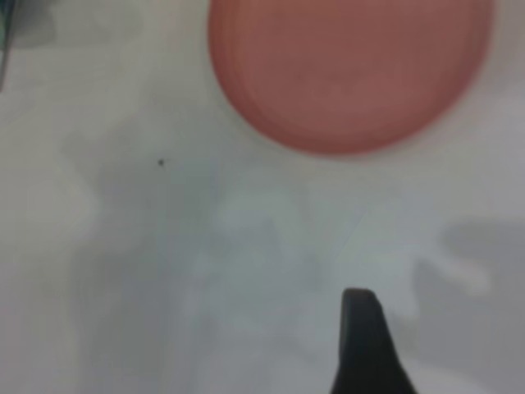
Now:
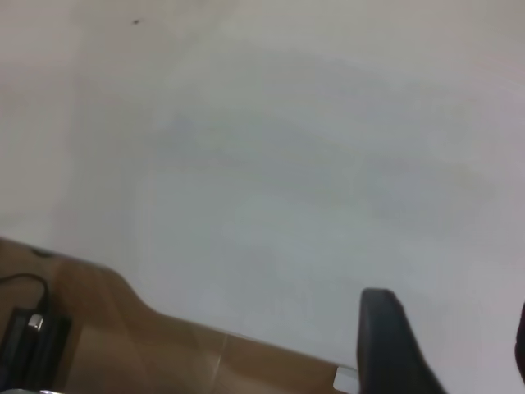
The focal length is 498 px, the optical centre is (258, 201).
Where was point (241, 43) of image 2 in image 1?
[286, 177]
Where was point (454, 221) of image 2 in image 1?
out of view
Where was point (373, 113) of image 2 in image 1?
[484, 275]
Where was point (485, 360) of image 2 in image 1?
out of view
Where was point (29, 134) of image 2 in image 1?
[65, 323]
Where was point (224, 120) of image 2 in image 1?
[276, 294]
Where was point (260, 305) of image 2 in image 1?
out of view
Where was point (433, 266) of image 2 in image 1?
out of view
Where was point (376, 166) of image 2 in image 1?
[493, 361]
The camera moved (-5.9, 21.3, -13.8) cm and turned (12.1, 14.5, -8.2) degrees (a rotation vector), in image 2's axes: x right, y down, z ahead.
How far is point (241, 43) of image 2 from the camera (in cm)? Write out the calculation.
Match in image 1: (286, 177)
Lens distortion: small
With the camera's turn undone = (286, 177) rotated by (-12.1, -14.5, 8.2) degrees = (154, 279)
Parallax in y = 279 - 43 = 236 px
Pixels from centre = 279 - 201 = 78 px
Depth = (focal length * move down - pixels from centre * move ahead) / parallax = (498 * 21.3 - 78 * (-13.8)) / 236 = (10607.4 - (-1076.4)) / 236 = 11683.8 / 236 = 49.5 cm
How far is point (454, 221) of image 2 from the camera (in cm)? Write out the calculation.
Match in image 1: out of view, so can't triangulate
Depth by eye ≈ 42.8 cm
